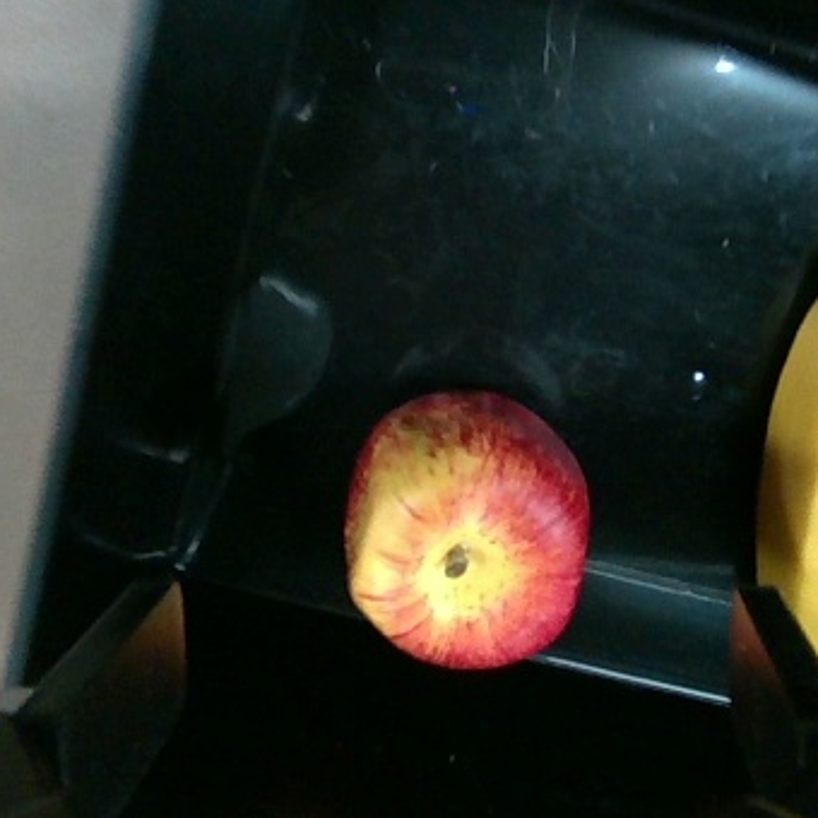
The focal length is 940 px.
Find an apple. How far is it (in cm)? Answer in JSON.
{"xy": [467, 530], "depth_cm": 24.0}
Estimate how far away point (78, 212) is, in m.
0.285
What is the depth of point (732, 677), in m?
0.149
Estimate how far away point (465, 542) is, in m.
0.241
